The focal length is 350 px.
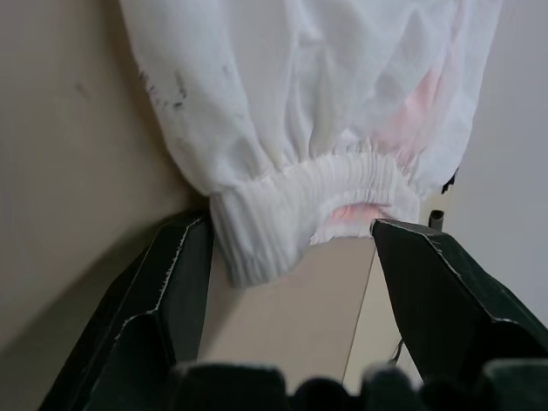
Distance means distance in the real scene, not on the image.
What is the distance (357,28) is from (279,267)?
0.229ft

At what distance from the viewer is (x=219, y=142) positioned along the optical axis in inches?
2.89

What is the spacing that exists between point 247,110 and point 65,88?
1.38 inches

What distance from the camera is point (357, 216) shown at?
13.3cm

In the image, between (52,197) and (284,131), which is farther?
(284,131)

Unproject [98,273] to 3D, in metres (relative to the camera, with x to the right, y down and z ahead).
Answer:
(-0.040, 0.016, 0.078)

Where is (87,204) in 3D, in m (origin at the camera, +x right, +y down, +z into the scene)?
(-0.039, 0.000, 0.072)

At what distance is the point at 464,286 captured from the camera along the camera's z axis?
6.2 centimetres

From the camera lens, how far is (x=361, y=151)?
0.119 meters

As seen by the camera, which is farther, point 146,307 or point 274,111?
point 274,111

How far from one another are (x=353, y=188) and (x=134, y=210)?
71 mm

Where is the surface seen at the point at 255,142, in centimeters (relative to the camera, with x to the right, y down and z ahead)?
(-0.4, -1.4, 7.9)

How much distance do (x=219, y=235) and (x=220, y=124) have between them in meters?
0.028

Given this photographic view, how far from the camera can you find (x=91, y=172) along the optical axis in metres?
0.070

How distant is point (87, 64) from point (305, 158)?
5.7 centimetres

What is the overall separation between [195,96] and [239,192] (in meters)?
0.024

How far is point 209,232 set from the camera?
8.7 cm

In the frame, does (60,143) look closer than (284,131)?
Yes

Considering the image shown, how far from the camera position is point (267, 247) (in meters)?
0.089

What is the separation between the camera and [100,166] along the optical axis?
71 mm

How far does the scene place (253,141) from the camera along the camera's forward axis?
3.05 inches
